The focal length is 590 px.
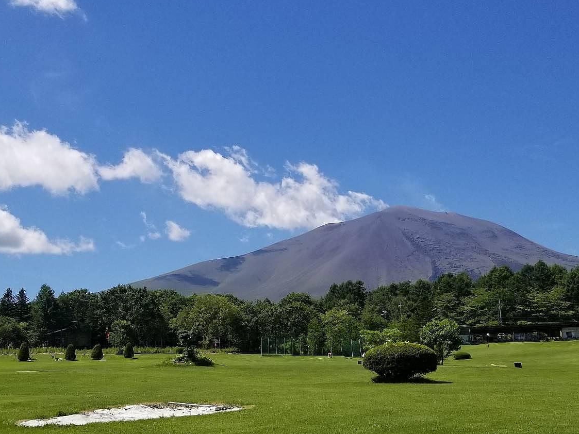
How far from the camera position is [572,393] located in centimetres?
2455

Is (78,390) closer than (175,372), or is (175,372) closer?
(78,390)

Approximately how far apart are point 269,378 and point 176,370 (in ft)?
34.7

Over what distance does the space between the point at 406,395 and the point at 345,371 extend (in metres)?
22.1

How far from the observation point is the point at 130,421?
18.2 metres

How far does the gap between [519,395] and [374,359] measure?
8750mm

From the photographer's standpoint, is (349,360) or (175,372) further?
(349,360)

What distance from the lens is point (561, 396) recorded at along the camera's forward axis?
23382mm

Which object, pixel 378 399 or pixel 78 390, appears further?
pixel 78 390

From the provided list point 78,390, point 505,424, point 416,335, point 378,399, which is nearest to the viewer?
point 505,424

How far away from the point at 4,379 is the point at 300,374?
63.6 ft

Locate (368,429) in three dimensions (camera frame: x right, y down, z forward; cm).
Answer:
(214, 578, 1609)

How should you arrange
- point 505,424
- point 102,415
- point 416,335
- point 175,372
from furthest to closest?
point 416,335, point 175,372, point 102,415, point 505,424

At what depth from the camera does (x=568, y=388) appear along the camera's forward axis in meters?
26.7

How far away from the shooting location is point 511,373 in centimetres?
3903

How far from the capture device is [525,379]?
33.2m

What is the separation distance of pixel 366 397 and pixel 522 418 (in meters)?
7.45

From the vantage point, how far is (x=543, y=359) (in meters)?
64.0

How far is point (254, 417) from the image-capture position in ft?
61.2

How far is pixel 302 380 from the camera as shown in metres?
35.7

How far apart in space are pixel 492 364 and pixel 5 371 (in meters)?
41.5

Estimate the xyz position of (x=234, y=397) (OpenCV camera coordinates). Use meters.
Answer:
(-2.31, 7.56, 24.62)

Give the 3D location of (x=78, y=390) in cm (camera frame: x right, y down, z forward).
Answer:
(-1023, 841, 2837)
